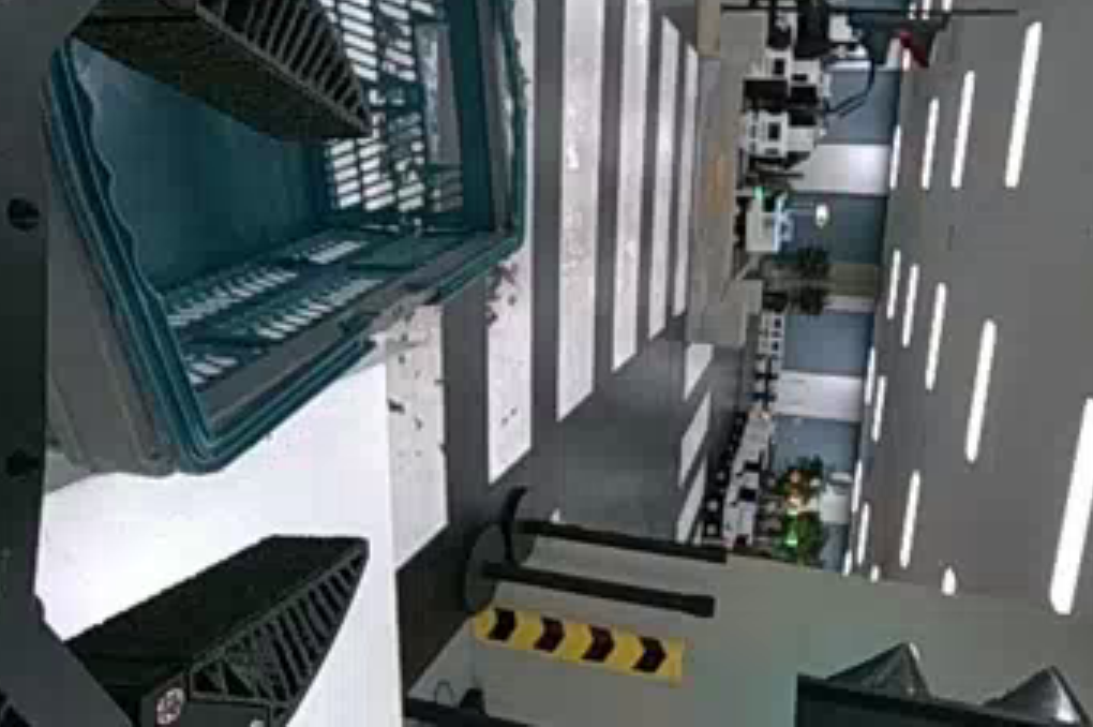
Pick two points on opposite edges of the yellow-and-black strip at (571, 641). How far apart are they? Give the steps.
Real size ≈ 79.1 cm
Edges: (473, 623), (682, 663)
Size in the image = √((682 - 473)² + (663 - 623)²) = 213 px
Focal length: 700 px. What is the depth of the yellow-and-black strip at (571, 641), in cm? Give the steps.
Distance = focal length · real size / size in the image = 700 · 79.1 / 213 = 260.0 cm
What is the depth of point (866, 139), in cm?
1332.6
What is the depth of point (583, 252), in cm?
344.7
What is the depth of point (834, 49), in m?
9.854
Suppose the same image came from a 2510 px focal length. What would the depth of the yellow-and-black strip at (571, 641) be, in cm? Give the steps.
Distance = focal length · real size / size in the image = 2510 · 79.1 / 213 = 932.1 cm
